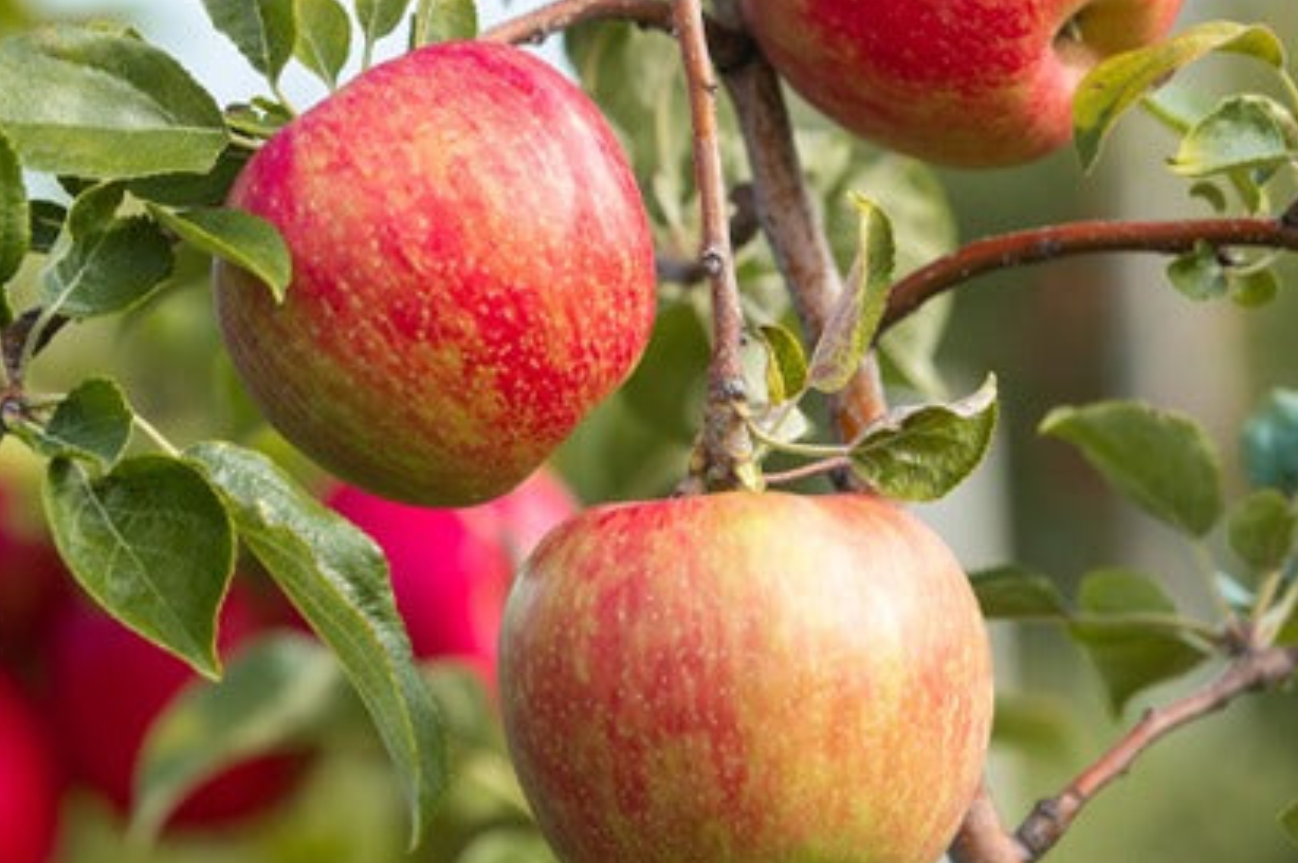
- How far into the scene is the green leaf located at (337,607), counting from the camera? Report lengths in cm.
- The depth is 71.4 centimeters.
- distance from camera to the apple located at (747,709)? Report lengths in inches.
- The apple located at (747,709) sits about 28.3 inches away.
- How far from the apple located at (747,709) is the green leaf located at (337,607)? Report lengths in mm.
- That's roughly 69 millimeters.
